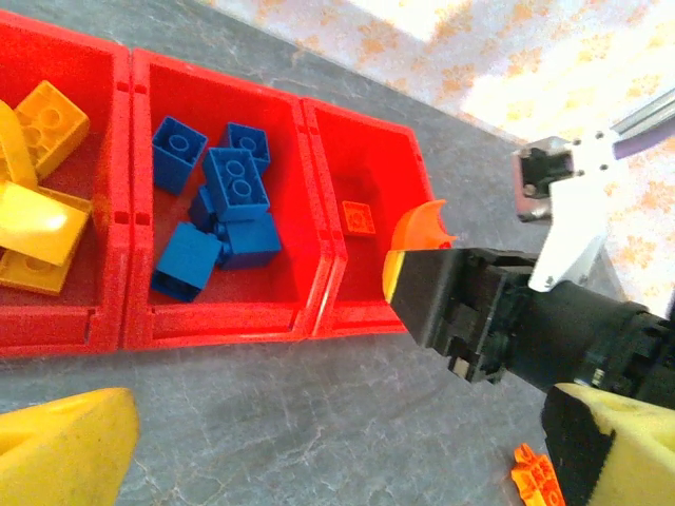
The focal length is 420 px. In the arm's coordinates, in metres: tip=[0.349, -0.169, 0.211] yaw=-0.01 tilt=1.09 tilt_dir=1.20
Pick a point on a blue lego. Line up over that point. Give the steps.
Blue lego: at (237, 136)
Spot straight below the gripper: (150, 461)
Error right in the image ≈ 0.010 m
Error up in the image ≈ 0.227 m
Image right, in the arm's axes = (cos(yaw), sin(yaw)) = (cos(-0.01), sin(-0.01)) = (1.000, -0.010)
Image up, in the arm's axes = (-sin(yaw), cos(yaw)) = (0.010, 1.000)
Move = error right × image right + error up × image up = 0.010 × (1.000, -0.010) + 0.227 × (0.010, 1.000) = (0.012, 0.227) m
Goal = tip + move = (0.349, -0.169) + (0.012, 0.227) = (0.361, 0.058) m
Distance to move = √(0.012² + 0.227²) = 0.227 m
Lined up before moving (within 0.02 m)? 0.227 ≥ 0.02, so no
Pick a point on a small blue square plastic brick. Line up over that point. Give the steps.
Small blue square plastic brick: at (179, 144)
Spot straight below the gripper: (150, 461)
Error right in the image ≈ -0.029 m (measured parallel to the ground, though from here the point appears right of the landing spot)
Error up in the image ≈ 0.200 m
Image right, in the arm's axes = (cos(yaw), sin(yaw)) = (cos(-0.01), sin(-0.01)) = (1.000, -0.010)
Image up, in the arm's axes = (-sin(yaw), cos(yaw)) = (0.010, 1.000)
Move = error right × image right + error up × image up = -0.029 × (1.000, -0.010) + 0.200 × (0.010, 1.000) = (-0.027, 0.200) m
Goal = tip + move = (0.349, -0.169) + (-0.027, 0.200) = (0.322, 0.031) m
Distance to move = √((-0.027)² + 0.200²) = 0.202 m
Lined up before moving (within 0.02 m)? 0.202 ≥ 0.02, so no
